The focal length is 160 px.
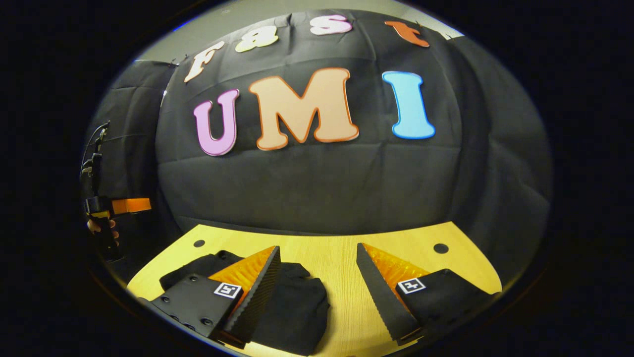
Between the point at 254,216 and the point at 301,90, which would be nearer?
the point at 301,90

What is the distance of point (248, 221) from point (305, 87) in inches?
25.12

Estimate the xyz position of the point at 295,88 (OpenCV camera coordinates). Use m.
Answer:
(-0.065, -0.418, 0.459)

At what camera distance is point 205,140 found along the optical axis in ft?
1.88

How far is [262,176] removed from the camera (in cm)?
58.1

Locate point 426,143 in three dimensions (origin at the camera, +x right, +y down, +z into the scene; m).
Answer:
(0.388, -0.199, 0.439)

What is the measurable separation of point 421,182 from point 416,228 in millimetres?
209

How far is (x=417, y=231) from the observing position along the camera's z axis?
46.9cm

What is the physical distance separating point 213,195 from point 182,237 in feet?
0.90

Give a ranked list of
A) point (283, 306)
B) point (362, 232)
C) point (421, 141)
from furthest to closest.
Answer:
point (362, 232), point (421, 141), point (283, 306)

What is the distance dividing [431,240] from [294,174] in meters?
0.53

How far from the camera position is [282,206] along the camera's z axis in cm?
60.4

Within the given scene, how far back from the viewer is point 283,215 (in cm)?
61.6

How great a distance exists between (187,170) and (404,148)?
0.96 metres

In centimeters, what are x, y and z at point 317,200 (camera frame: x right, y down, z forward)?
(1.2, 2.4, 57.4)

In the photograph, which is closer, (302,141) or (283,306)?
(283,306)

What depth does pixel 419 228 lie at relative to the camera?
0.49 m

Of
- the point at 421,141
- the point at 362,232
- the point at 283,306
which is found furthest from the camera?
the point at 362,232

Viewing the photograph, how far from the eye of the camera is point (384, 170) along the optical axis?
0.50 m

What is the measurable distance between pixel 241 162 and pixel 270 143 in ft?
0.48

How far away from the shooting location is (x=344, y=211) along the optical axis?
571mm

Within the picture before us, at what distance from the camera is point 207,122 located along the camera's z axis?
0.55 metres
